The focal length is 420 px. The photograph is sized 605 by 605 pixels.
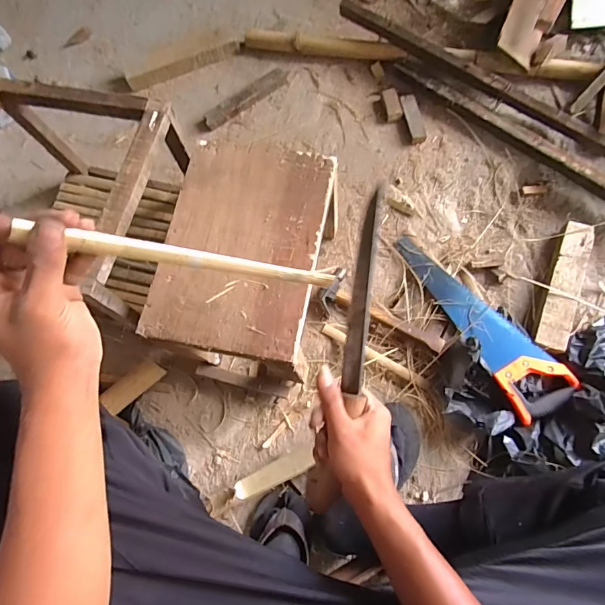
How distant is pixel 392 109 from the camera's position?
2.978 ft

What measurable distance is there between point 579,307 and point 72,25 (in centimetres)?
133.9

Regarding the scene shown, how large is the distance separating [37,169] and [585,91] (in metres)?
1.191

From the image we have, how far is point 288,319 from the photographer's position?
571 millimetres

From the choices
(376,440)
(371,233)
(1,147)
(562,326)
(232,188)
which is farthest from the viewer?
(1,147)

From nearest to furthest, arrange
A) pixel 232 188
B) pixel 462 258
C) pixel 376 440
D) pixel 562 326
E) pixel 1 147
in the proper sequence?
1. pixel 376 440
2. pixel 232 188
3. pixel 562 326
4. pixel 462 258
5. pixel 1 147

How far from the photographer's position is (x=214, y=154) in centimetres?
65.7

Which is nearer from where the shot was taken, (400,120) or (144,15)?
(400,120)

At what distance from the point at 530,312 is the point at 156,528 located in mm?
724

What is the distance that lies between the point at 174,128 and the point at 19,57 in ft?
2.345

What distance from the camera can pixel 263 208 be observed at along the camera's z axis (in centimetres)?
62.4

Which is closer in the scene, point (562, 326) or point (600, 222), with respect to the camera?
point (562, 326)

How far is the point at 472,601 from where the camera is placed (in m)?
0.336

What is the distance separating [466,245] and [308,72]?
21.18 inches

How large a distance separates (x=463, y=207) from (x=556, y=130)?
10.10 inches

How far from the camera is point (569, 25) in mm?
921

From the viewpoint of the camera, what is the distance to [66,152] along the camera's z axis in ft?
2.783

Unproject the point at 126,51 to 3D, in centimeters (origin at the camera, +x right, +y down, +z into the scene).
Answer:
(-42.3, -60.3, 104.7)

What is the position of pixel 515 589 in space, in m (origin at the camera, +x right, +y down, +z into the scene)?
(0.216, 0.290, 0.399)

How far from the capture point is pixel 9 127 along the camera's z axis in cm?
100.4

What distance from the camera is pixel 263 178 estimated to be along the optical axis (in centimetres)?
64.0

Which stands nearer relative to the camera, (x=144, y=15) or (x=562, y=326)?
(x=562, y=326)

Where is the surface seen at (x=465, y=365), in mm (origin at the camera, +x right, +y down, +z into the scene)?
(289, 112, 718)
